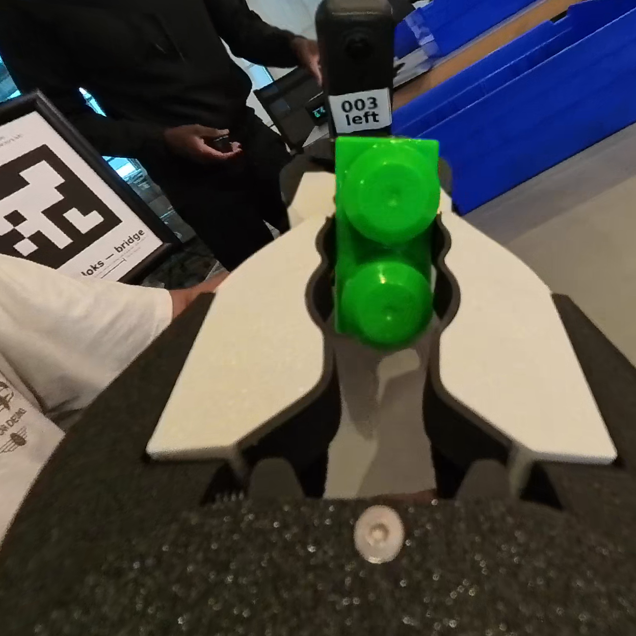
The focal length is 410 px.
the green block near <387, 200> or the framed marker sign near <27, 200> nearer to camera the green block
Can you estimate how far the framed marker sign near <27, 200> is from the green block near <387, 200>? 70.8cm
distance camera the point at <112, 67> 79.8cm
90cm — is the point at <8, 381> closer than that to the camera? yes
